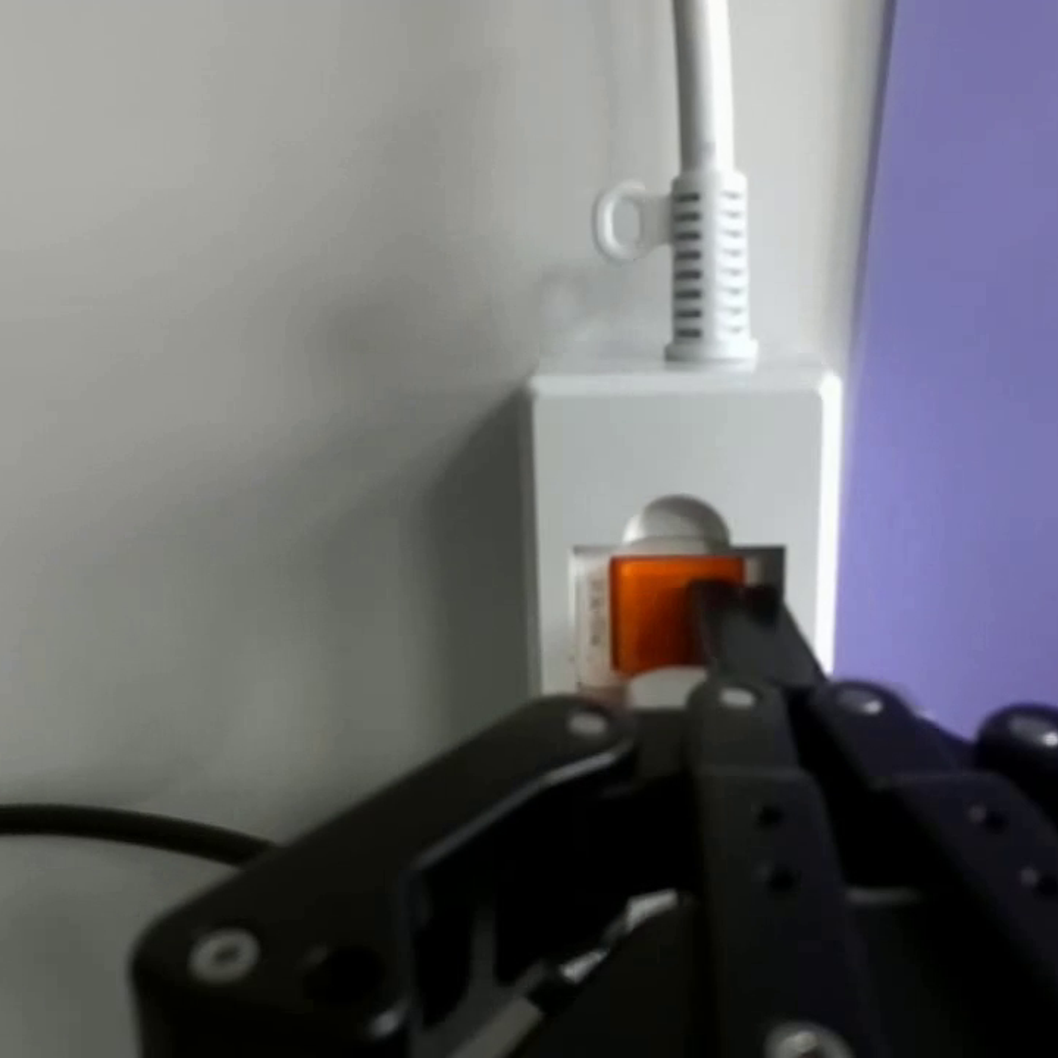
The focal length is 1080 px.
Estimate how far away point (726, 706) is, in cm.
12.6
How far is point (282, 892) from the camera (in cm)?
9.2
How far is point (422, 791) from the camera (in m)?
0.107
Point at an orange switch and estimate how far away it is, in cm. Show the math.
Location: (653, 637)
Edges: (677, 556), (677, 664)
Size in pixels = 664 - 556 = 108 px
Physical size ≈ 1.7 cm
Distance = focal length * physical size / size in pixels = 1080 * 1.7 / 108 = 17.0 cm
